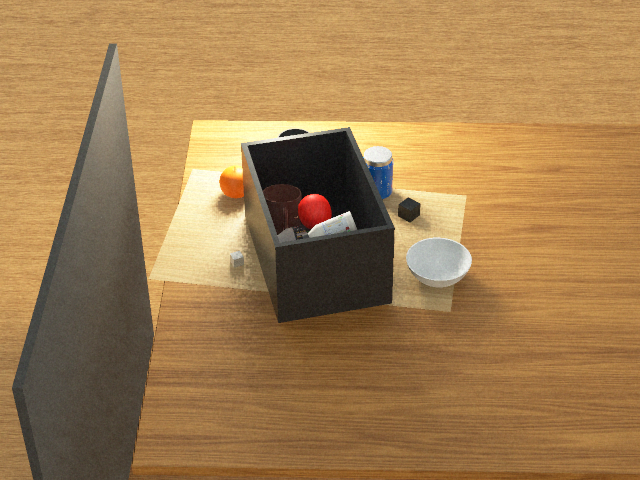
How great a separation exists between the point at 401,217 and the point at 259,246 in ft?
1.242

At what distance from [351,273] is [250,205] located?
1.096ft

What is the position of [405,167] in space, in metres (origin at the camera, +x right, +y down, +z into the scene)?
(0.216, -0.183, 3.312)

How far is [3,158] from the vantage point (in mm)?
4710

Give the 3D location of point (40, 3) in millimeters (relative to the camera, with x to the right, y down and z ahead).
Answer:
(-1180, -999, 5541)

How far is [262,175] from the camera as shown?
308.3 cm

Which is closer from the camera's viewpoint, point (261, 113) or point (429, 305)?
point (429, 305)

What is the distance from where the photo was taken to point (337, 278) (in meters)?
2.842

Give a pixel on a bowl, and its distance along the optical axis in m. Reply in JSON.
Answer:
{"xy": [438, 261], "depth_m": 3.024}

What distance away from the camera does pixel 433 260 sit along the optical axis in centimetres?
302.4

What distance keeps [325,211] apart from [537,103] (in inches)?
87.00

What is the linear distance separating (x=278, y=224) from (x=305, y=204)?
0.464 feet

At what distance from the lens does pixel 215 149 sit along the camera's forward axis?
11.082 ft

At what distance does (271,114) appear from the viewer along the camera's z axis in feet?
16.085

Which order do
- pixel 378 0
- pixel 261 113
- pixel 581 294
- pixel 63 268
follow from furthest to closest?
pixel 378 0 → pixel 261 113 → pixel 581 294 → pixel 63 268

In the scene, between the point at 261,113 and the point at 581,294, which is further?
the point at 261,113

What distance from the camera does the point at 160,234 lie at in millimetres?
4378

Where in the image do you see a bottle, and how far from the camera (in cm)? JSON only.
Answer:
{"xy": [333, 226], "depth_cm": 282.8}

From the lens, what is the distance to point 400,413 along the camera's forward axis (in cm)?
268.0
